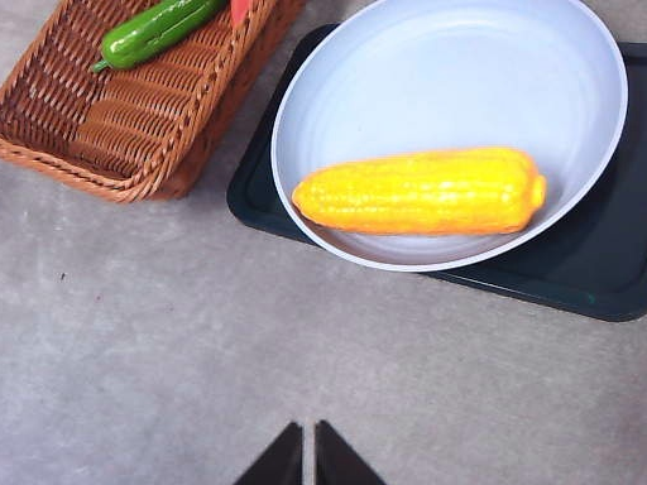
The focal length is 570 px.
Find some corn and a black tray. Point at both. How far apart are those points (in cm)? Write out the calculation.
Corn: at (482, 190), depth: about 28.3 cm
Black tray: at (605, 264), depth: about 29.3 cm
Difference in the image plane: about 7.6 cm
Depth difference = 29.3 - 28.3 = 1.0 cm
Total distance = sqrt(difference in the image plane^2 + depth difference^2) = sqrt(7.6^2 + 1.0^2) = 7.7 cm
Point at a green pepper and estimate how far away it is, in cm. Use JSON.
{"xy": [164, 24], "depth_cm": 45.8}
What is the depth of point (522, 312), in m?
0.303
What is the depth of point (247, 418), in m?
0.336
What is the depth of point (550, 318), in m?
0.297
